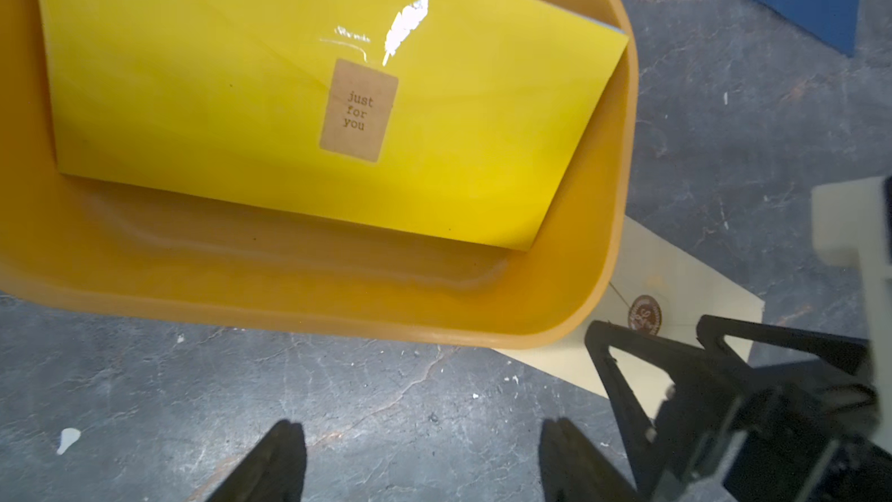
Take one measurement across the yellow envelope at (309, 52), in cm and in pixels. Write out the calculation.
True span: about 21.4 cm
Edge pixels: (40, 6), (597, 101)
Span in the image = sqrt((597 - 40)^2 + (101 - 6)^2) = 565 px
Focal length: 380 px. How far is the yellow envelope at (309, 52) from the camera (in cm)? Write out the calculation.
Distance = focal length * true span / span in the image = 380 * 21.4 / 565 = 14.4 cm
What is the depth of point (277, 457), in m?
0.078
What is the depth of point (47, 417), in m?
0.160
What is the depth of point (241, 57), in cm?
14.3
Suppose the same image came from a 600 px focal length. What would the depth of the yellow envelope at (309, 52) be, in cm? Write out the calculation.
Distance = focal length * true span / span in the image = 600 * 21.4 / 565 = 22.7 cm
